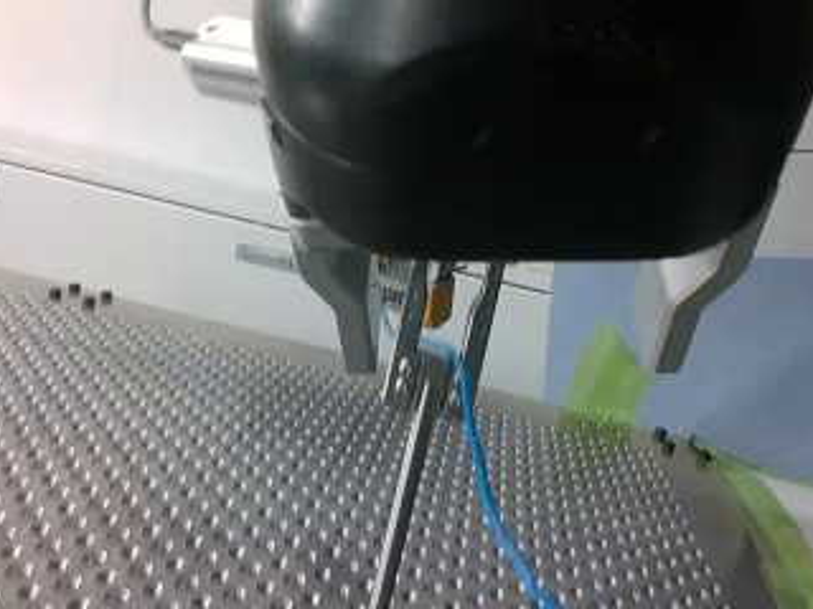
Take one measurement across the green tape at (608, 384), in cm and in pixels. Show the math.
True span ≈ 6.8 cm
Edge pixels: (577, 366), (648, 385)
Span in pixels = sqrt((648 - 577)^2 + (385 - 366)^2) = 73 px
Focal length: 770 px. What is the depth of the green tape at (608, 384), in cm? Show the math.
Depth = focal length * true span / span in pixels = 770 * 6.8 / 73 = 71.7 cm
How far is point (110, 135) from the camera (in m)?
1.265
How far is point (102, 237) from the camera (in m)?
1.168
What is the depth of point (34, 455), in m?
0.394
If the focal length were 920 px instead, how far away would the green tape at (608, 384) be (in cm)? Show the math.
Depth = focal length * true span / span in pixels = 920 * 6.8 / 73 = 85.7 cm
